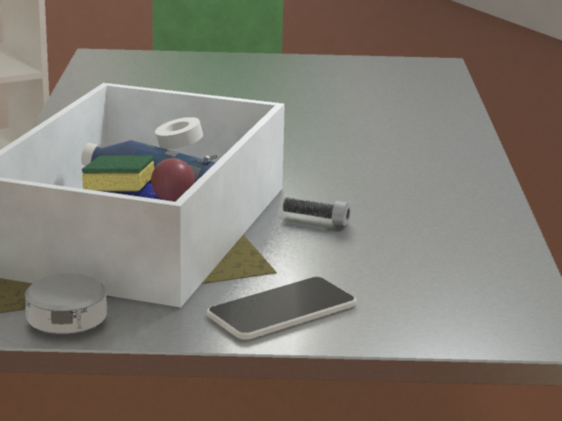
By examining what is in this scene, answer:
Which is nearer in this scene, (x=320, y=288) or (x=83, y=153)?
(x=320, y=288)

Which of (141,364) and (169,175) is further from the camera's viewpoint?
(169,175)

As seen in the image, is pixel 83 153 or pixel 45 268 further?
pixel 83 153

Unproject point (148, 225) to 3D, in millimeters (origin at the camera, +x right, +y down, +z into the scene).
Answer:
(-142, 17, 1380)

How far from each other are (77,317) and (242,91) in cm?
88.9

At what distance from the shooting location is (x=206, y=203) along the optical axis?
1443 millimetres

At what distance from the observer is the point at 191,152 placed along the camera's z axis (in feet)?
5.751

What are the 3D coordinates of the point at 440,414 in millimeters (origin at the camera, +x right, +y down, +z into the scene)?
(299, 384, 2413)

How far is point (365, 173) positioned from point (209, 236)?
15.88 inches

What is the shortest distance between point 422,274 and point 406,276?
0.068 ft

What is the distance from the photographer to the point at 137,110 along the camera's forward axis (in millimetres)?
1755

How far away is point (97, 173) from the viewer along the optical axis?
1470 millimetres

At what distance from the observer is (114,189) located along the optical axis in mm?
1472

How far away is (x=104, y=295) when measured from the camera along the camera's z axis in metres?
1.360

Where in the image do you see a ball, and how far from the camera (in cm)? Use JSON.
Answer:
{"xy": [171, 179], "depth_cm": 148.7}

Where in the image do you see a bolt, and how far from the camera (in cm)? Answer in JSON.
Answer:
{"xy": [320, 210], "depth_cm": 162.9}

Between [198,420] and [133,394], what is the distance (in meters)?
0.159

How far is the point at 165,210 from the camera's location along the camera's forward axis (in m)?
1.367

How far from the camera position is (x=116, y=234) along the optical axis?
4.581 feet
